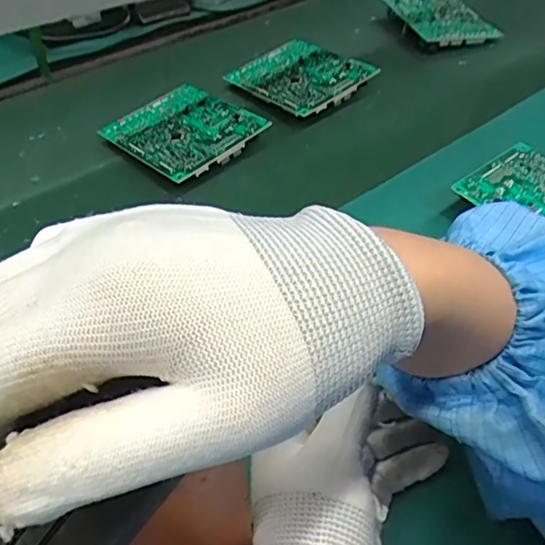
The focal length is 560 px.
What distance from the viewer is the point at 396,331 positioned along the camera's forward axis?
6.68 inches

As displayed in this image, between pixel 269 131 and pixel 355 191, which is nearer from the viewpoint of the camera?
pixel 269 131

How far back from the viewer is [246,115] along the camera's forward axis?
560 mm

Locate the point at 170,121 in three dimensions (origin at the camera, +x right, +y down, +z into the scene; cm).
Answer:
(-10.5, -15.6, 58.0)

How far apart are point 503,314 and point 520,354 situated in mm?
17

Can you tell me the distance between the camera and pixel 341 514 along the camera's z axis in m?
0.232

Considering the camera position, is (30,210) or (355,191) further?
(355,191)

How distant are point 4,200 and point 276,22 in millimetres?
489

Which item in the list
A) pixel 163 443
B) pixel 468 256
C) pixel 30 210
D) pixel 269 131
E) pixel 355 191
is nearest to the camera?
pixel 163 443

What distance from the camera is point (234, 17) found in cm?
78.4

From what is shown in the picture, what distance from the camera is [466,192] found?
454 millimetres

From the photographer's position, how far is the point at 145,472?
0.136 m

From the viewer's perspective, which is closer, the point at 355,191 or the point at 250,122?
the point at 250,122

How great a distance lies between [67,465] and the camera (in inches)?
5.20

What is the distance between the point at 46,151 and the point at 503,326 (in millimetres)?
501

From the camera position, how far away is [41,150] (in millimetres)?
575

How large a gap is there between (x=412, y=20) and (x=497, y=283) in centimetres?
65.0

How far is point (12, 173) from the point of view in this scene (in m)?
0.551

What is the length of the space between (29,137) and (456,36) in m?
0.522

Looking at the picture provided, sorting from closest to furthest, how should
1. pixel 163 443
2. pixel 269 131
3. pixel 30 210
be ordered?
pixel 163 443, pixel 30 210, pixel 269 131

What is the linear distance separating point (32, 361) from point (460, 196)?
1.304 feet

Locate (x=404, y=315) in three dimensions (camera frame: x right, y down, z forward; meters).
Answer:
(0.040, 0.013, 0.169)

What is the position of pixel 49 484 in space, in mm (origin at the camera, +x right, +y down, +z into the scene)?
(-53, 50, 132)
